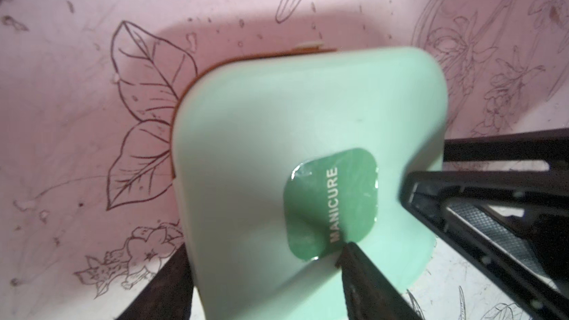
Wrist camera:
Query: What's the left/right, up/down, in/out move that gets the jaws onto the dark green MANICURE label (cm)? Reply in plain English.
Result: From the current fingertip position, the dark green MANICURE label is reached by moving 2.1 cm to the right, 2.7 cm up and 0.0 cm back.
